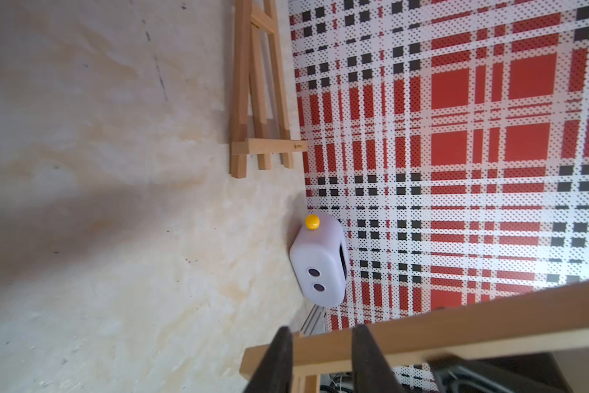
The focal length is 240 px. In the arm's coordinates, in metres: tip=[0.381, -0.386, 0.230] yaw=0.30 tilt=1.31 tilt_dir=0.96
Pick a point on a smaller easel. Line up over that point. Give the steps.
Smaller easel: at (253, 20)
Where the gripper would land: (24, 301)
Offset right in the image ≈ 0.170 m
Offset up in the image ≈ 0.346 m
Image right, in the arm's axes = (cos(yaw), sin(yaw)) = (cos(0.30), sin(0.30)) = (0.955, 0.296)
Image up, in the arm's axes = (-sin(yaw), cos(yaw)) = (-0.296, 0.955)
Move = offset right × image right + offset up × image up = 0.170 × (0.955, 0.296) + 0.346 × (-0.296, 0.955) = (0.060, 0.381) m
New position = tip + move = (0.381, -0.386) + (0.060, 0.381) = (0.441, -0.005) m
Length of the move = √(0.060² + 0.381²) = 0.386 m
Lined up already (within 0.02 m)? 0.386 ≥ 0.02, so no
